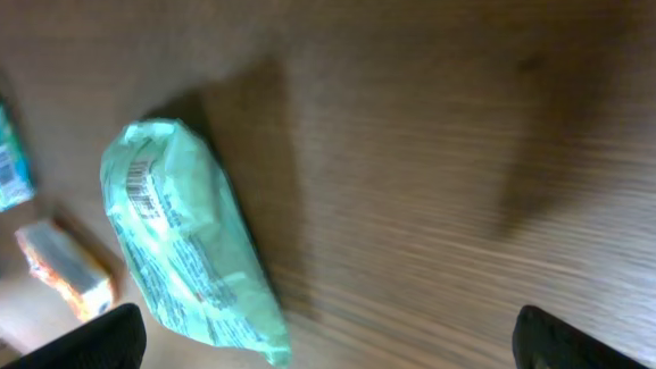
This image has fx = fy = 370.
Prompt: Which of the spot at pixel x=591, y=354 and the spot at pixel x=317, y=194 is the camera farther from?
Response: the spot at pixel x=317, y=194

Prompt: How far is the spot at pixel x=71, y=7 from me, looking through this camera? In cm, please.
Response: ~16.8 cm

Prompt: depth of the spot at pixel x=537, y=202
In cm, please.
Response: ~10.2 cm

